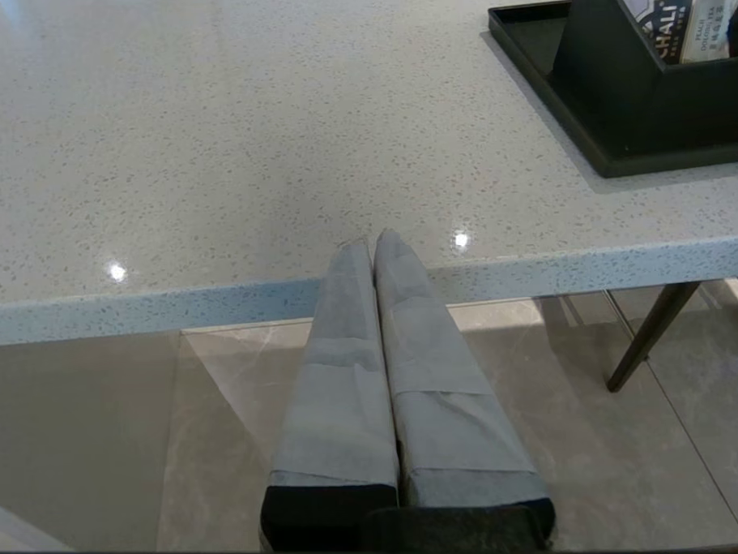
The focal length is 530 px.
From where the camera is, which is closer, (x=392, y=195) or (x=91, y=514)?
(x=392, y=195)

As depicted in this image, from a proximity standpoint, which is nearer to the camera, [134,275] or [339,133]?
[134,275]

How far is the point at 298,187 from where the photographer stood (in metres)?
0.37

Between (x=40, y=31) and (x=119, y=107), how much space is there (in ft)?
0.68

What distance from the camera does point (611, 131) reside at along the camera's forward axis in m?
0.39

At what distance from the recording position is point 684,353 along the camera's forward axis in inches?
51.90

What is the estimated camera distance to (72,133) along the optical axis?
16.37 inches

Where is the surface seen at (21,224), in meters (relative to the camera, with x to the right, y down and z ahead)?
(-0.242, -0.037, 0.347)

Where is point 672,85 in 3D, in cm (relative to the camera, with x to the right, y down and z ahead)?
(19.0, -12.0, 35.1)

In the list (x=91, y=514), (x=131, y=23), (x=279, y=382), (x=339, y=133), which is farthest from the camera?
(x=279, y=382)

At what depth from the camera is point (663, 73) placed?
0.35 m

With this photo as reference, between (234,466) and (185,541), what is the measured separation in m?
0.18

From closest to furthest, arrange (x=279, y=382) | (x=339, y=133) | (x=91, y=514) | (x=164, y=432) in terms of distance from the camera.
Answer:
1. (x=339, y=133)
2. (x=91, y=514)
3. (x=164, y=432)
4. (x=279, y=382)

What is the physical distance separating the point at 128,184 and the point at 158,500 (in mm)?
914

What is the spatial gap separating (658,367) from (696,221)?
1077 mm

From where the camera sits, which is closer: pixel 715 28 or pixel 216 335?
pixel 715 28

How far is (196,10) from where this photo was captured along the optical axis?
1.876 feet

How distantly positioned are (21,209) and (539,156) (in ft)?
1.23

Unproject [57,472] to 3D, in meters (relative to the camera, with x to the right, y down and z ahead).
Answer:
(-0.424, 0.266, 0.678)

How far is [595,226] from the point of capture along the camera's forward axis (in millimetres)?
349

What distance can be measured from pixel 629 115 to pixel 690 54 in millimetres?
68

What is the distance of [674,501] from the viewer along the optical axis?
1.11 m

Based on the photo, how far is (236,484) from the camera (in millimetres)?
1134
